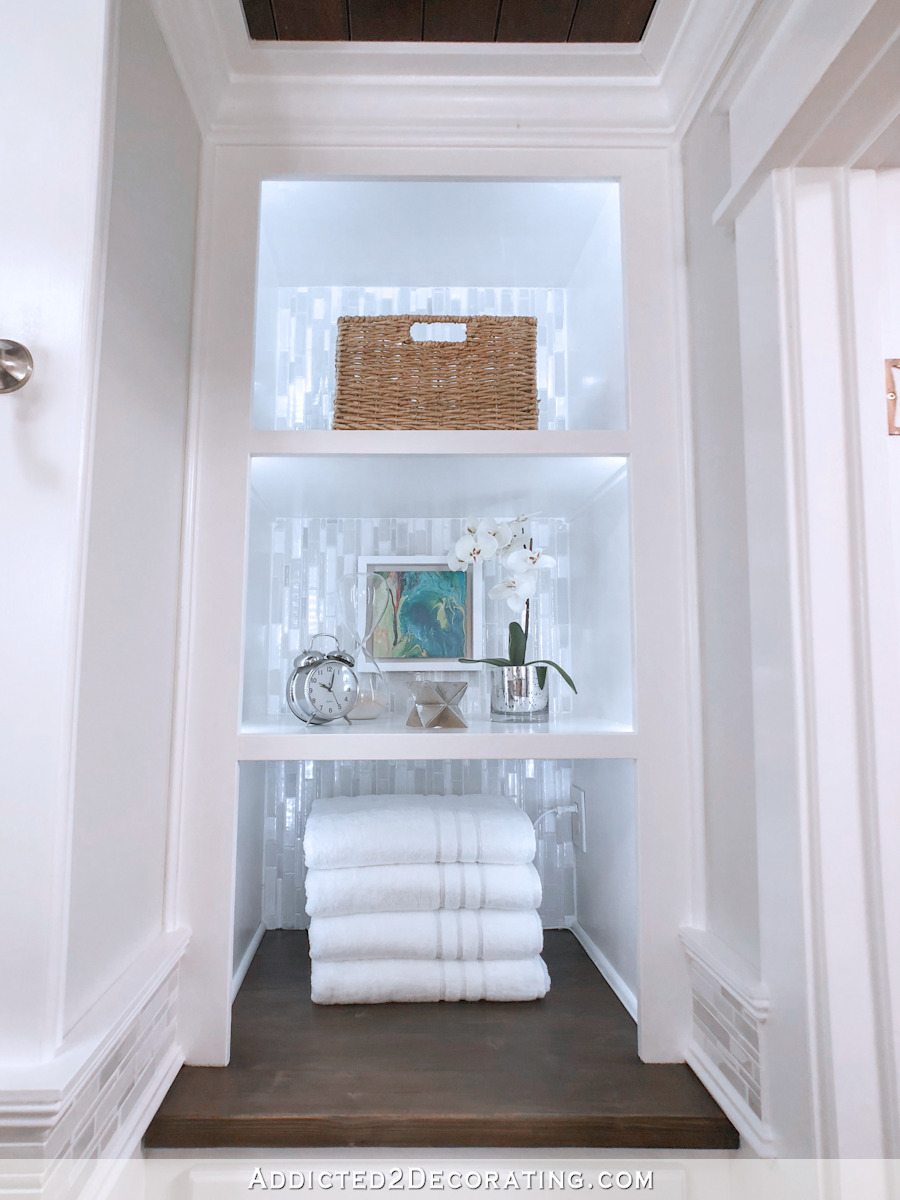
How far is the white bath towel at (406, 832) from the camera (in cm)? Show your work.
Edges: (305, 833), (533, 826)
Actual size ≈ 35.3 cm
Size in pixels = √((533 − 305)² + (833 − 826)²) = 228 px
Focal length ≈ 720 px
Distance = focal length × actual size ÷ size in pixels = 720 × 35.3 ÷ 228 = 111.5 cm
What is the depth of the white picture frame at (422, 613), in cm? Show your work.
Edges: (358, 613), (472, 613)
Actual size ≈ 21.5 cm
Size in pixels = 472 − 358 = 114 px
Distance = focal length × actual size ÷ size in pixels = 720 × 21.5 ÷ 114 = 135.8 cm
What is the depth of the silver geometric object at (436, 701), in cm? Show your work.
Edges: (406, 723), (467, 723)
Actual size ≈ 9.0 cm
Size in pixels = 467 − 406 = 61 px
Distance = focal length × actual size ÷ size in pixels = 720 × 9.0 ÷ 61 = 106.2 cm
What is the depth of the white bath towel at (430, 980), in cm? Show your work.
Edges: (310, 983), (549, 979)
Actual size ≈ 36.1 cm
Size in pixels = √((549 − 310)² + (983 − 979)²) = 239 px
Distance = focal length × actual size ÷ size in pixels = 720 × 36.1 ÷ 239 = 108.8 cm
